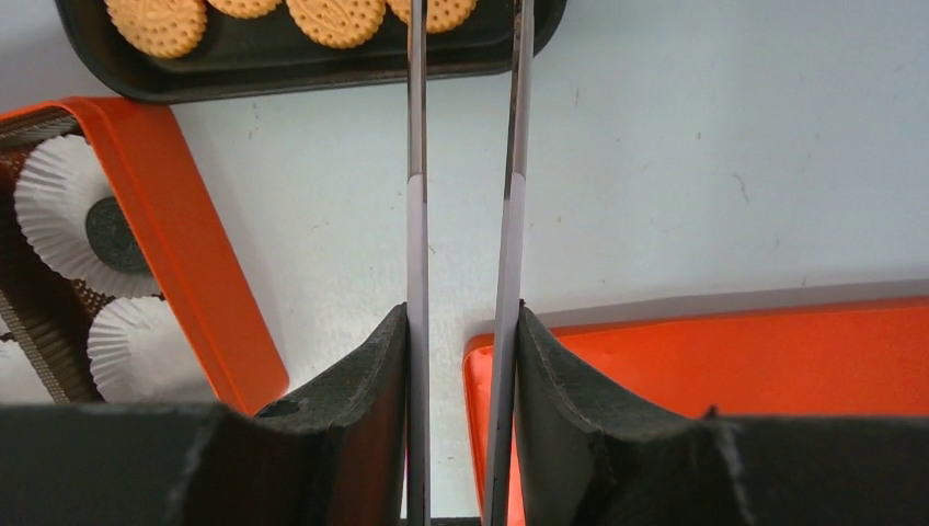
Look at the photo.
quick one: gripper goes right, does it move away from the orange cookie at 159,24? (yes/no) Yes.
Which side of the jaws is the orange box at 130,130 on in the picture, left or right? Left.
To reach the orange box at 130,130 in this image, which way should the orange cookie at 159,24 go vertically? Down.
